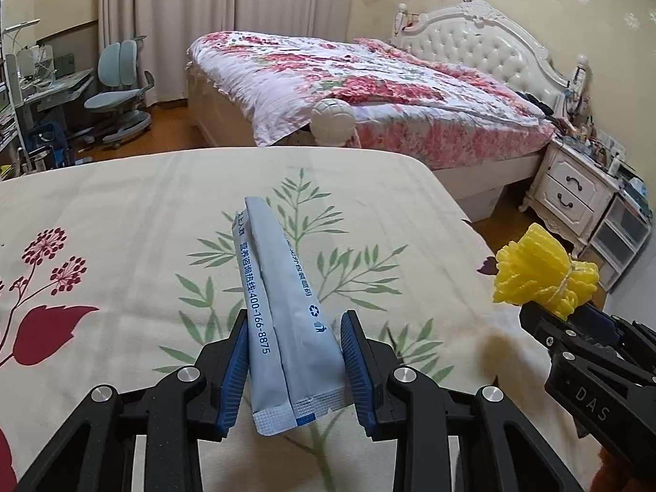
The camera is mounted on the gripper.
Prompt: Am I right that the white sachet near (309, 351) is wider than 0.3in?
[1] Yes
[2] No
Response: [1] Yes

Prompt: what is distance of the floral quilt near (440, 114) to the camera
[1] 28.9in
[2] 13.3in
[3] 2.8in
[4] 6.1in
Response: [1] 28.9in

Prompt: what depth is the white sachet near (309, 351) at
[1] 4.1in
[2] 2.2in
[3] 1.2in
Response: [1] 4.1in

